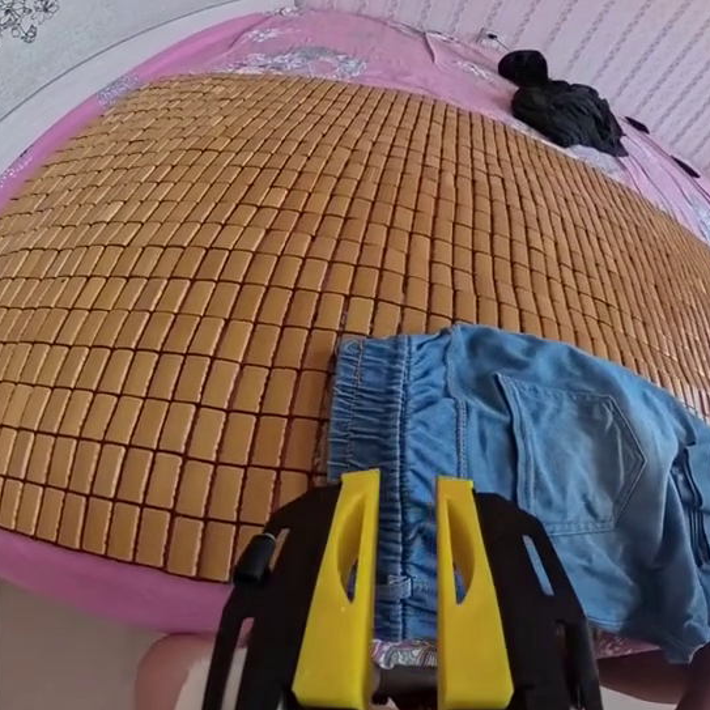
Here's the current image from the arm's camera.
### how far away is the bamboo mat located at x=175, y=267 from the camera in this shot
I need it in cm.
Roughly 35.3 cm from the viewpoint.

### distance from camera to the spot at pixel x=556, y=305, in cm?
Estimated at 40.0 cm.

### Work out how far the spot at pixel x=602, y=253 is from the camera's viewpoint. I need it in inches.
Its depth is about 19.7 in.

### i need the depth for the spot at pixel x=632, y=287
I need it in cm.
47.7 cm, roughly.

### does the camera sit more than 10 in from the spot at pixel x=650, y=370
Yes

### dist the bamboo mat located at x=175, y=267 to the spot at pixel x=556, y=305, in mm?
Just about 412 mm.

